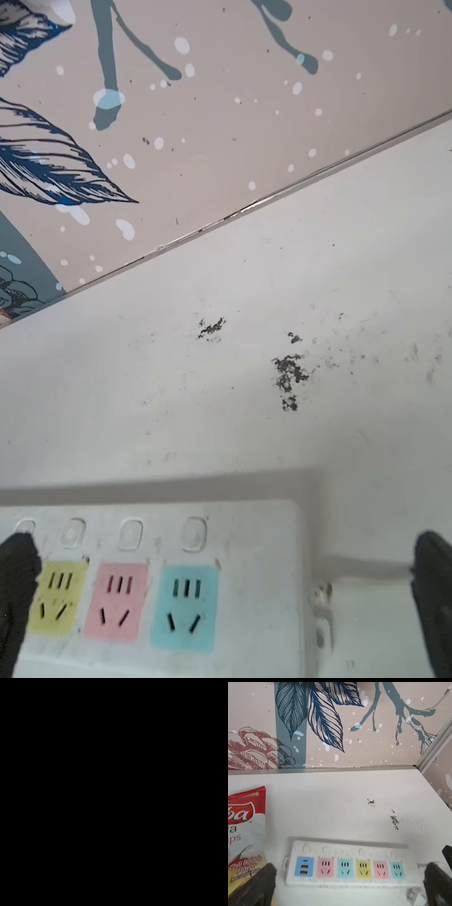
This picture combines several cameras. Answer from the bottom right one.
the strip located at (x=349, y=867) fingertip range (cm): 26.0
